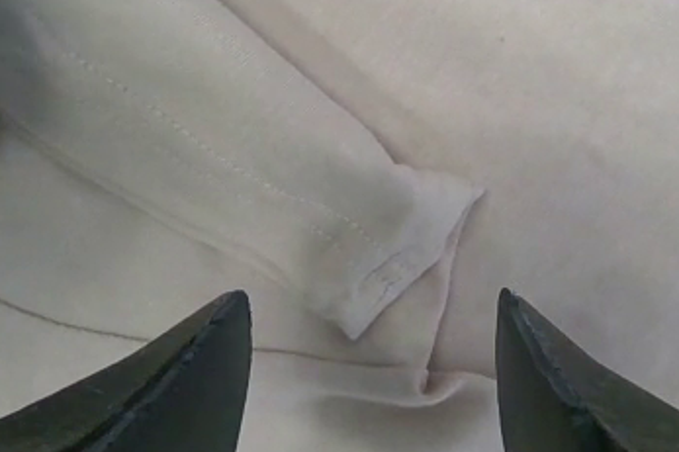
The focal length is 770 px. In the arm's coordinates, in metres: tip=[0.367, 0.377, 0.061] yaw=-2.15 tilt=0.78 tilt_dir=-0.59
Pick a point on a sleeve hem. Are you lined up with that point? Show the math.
Sleeve hem: at (398, 255)
Going straight down, the gripper lands at: (376, 277)
Gap right in the picture: about 0.005 m
Gap up in the picture: about 0.005 m
Picture right, in the arm's axes = (cos(yaw), sin(yaw)) = (cos(-2.15), sin(-2.15)) = (-0.547, -0.837)
Picture up, in the arm's axes = (-sin(yaw), cos(yaw)) = (0.837, -0.547)
Move = gap right * picture right + gap up * picture up = 0.005 * (-0.547, -0.837) + 0.005 * (0.837, -0.547) = (0.001, -0.007) m
New position = tip + move = (0.367, 0.377) + (0.001, -0.007) = (0.368, 0.370) m
Distance to move = sqrt(0.001^2 + (-0.007)^2) = 0.007 m
Lined up (within 0.02 m)? 0.007 < 0.02, so yes
